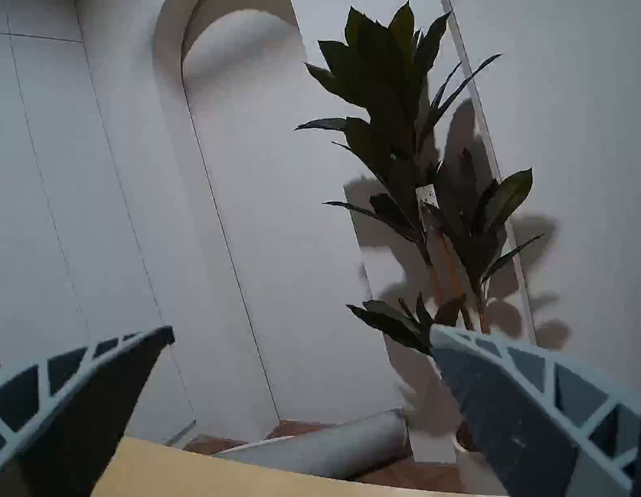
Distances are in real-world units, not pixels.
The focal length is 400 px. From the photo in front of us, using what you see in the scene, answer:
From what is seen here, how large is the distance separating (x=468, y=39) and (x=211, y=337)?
1710mm

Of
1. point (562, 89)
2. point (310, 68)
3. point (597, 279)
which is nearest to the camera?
point (310, 68)

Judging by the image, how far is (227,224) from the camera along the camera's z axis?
1985 mm

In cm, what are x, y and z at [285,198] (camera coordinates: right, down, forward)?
(-15.7, -22.3, 178.5)

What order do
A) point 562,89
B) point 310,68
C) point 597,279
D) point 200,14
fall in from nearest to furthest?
1. point 310,68
2. point 562,89
3. point 597,279
4. point 200,14

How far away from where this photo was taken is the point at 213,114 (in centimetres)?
186.7

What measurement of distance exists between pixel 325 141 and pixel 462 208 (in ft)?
2.220

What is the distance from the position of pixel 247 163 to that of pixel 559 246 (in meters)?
1.326

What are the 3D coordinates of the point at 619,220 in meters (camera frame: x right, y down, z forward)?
(0.965, -0.082, 1.202)

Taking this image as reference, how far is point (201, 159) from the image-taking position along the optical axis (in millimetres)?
1936

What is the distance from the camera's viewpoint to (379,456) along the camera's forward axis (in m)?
1.488

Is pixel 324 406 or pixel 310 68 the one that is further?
pixel 324 406

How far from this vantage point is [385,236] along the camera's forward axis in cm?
140.7

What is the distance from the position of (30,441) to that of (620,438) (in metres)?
0.100

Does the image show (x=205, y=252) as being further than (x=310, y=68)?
Yes

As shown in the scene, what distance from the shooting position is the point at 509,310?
1.264m

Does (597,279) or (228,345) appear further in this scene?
(228,345)

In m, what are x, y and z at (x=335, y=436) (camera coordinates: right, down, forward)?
(0.059, 0.704, 1.489)

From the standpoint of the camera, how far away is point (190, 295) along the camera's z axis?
6.424 feet

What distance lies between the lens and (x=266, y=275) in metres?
1.943

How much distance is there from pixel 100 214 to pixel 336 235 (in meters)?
1.162

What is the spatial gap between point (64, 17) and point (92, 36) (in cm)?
18.3

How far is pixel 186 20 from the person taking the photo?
5.826ft
